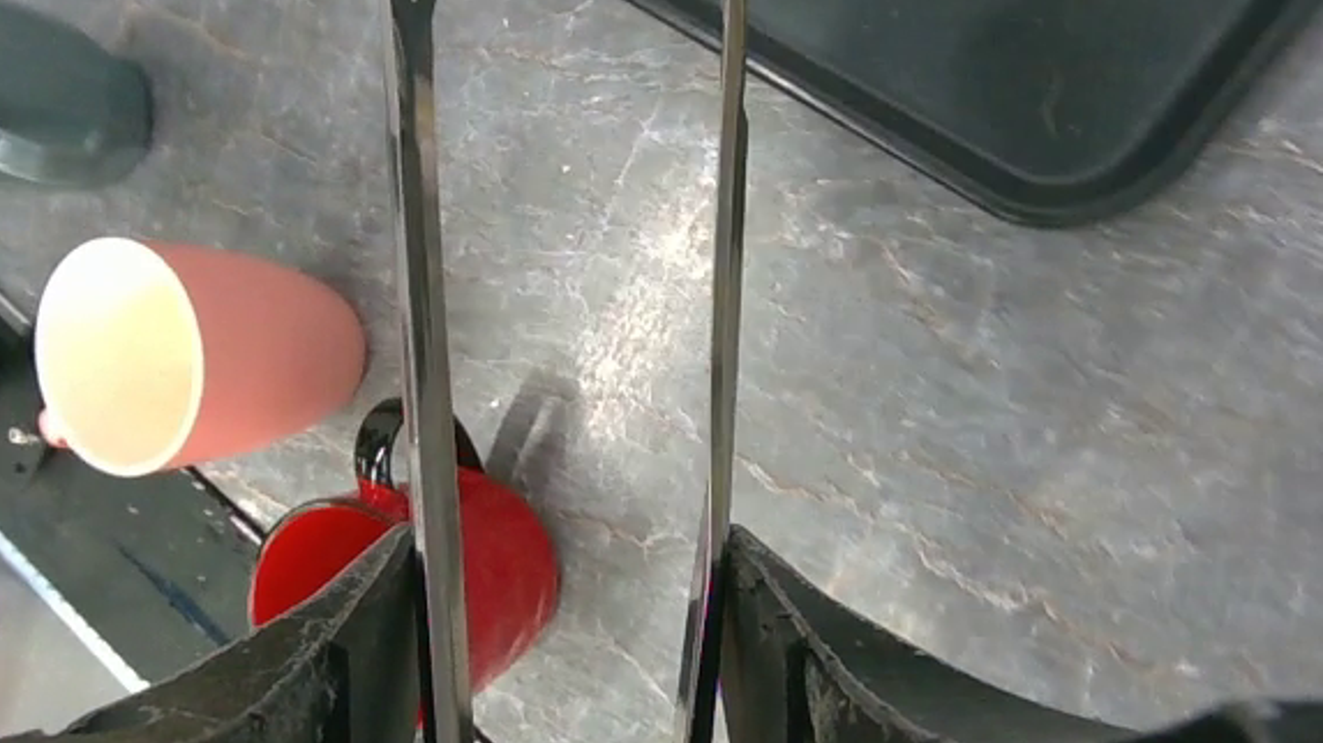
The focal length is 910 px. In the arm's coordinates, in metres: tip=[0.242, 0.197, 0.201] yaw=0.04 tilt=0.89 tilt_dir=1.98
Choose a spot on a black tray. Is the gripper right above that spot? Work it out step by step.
Black tray: pixel (1042, 40)
Going straight down, the gripper lands at: (790, 448)
Error right in the picture ~ 0.078 m
Error up in the picture ~ 0.129 m
Picture right, in the arm's axes = (cos(yaw), sin(yaw)) = (cos(0.04), sin(0.04)) = (0.999, 0.040)
Picture up, in the arm's axes = (-sin(yaw), cos(yaw)) = (-0.040, 0.999)
Move = error right * picture right + error up * picture up = 0.078 * (0.999, 0.040) + 0.129 * (-0.040, 0.999) = (0.073, 0.132) m
Goal = tip + move = (0.242, 0.197) + (0.073, 0.132) = (0.315, 0.329) m
Length of the move = sqrt(0.073**2 + 0.132**2) = 0.151 m
Lined up (within 0.02 m)? 0.151 >= 0.02, so no
